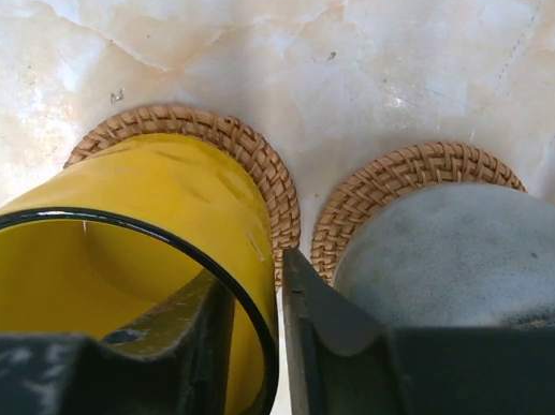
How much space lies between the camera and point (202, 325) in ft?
0.28

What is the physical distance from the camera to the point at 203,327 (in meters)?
0.08

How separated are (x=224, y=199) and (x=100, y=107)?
0.256 ft

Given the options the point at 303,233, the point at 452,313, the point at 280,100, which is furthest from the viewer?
the point at 303,233

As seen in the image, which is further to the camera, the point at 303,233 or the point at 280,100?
the point at 303,233

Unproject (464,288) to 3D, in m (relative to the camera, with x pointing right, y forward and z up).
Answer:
(0.047, 0.106, -0.020)

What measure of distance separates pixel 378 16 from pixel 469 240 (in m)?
0.09

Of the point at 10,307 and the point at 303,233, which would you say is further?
the point at 303,233

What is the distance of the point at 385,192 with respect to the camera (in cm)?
17.7

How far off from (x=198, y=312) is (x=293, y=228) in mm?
103

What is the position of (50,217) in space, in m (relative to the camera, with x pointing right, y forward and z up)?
(-0.049, 0.090, -0.002)

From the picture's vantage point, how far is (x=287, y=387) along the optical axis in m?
0.23

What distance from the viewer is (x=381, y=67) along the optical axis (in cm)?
16.2

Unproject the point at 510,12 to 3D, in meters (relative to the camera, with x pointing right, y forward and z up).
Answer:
(0.087, 0.155, 0.073)

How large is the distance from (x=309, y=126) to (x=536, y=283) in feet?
0.33

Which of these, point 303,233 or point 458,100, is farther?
point 303,233

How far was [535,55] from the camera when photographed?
161 mm

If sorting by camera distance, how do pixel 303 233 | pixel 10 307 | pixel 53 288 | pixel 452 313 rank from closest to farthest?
pixel 452 313, pixel 10 307, pixel 53 288, pixel 303 233

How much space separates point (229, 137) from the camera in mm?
169

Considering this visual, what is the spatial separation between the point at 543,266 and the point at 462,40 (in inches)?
3.76

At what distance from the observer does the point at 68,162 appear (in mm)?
173

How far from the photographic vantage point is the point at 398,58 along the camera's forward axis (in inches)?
6.35
